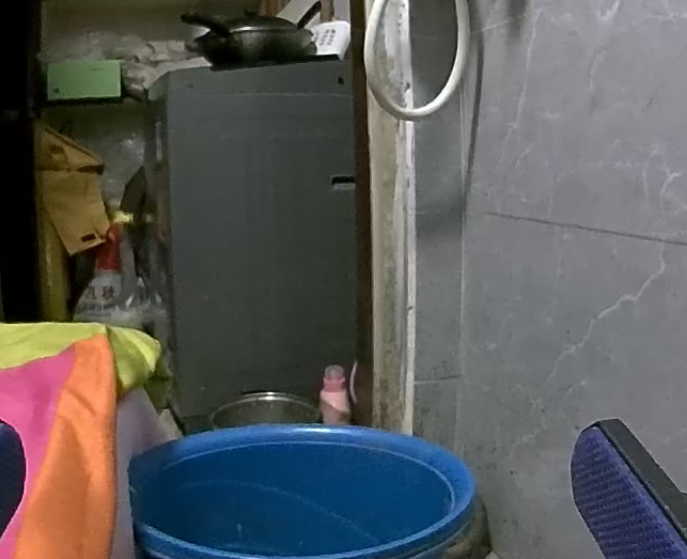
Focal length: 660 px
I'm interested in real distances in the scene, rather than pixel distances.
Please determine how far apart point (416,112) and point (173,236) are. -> roughly 0.609 m
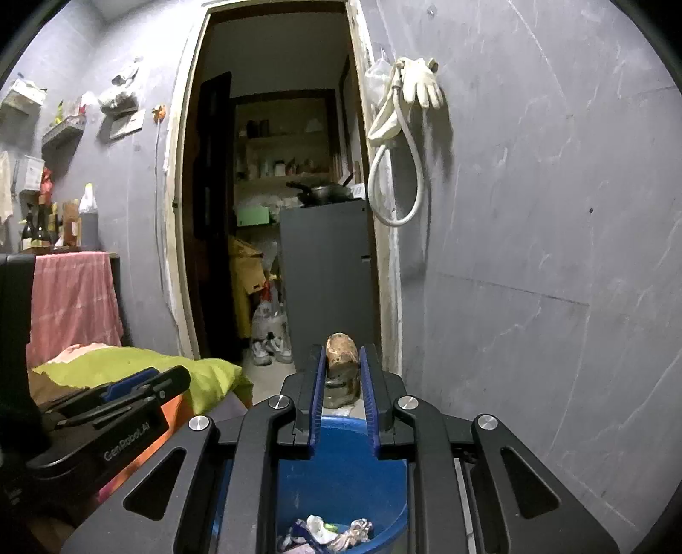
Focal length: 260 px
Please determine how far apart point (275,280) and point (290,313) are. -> roughly 0.633 m
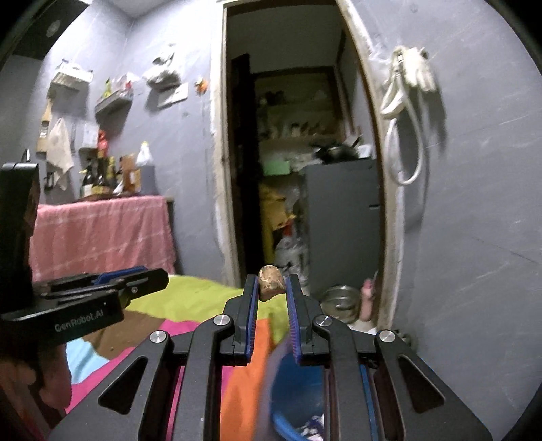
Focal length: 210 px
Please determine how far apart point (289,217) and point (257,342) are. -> roughly 1.580 m
